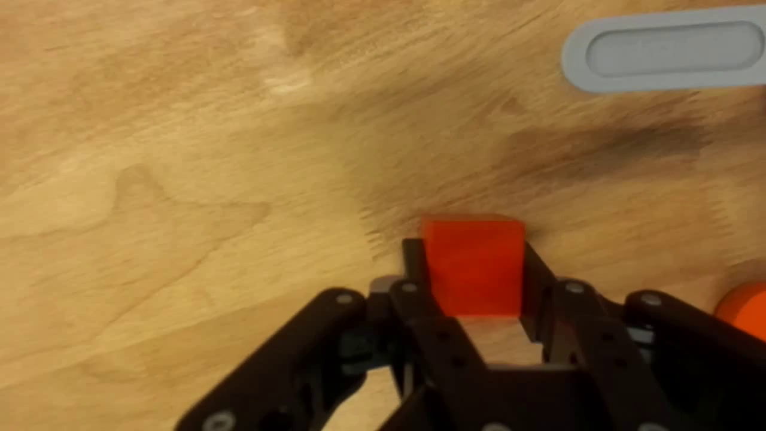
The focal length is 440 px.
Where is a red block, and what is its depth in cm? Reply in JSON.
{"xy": [474, 247], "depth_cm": 14.7}
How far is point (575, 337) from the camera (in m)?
0.100
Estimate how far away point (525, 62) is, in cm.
16.7
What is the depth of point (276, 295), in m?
0.183
